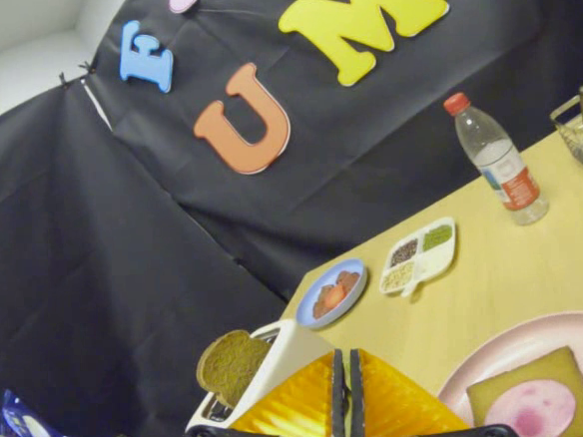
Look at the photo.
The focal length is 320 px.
Q: How far is the spot at [172, 406] located from the spot at [308, 55]?
A. 234 cm
B. 130 cm
A: B
Q: Checking: how far is the spot at [109, 230] from my camera right now?
A. 99 cm
B. 48 cm
C. 23 cm
D. 11 cm
A: A
Q: Of the spot at [172, 406] and the spot at [419, 122], which sits deeper in the scene?
A. the spot at [172, 406]
B. the spot at [419, 122]
A: A
Q: checking depth order, the spot at [500, 365] or the spot at [308, 55] nearer the camera?
A. the spot at [500, 365]
B. the spot at [308, 55]
A: A
Q: distance the spot at [284, 212] and the spot at [109, 230]
A. 29 cm
B. 63 cm
A: B
Q: Hey, which is nearer the camera, the spot at [284, 212] or the spot at [275, 382]?
A. the spot at [284, 212]
B. the spot at [275, 382]
A: B
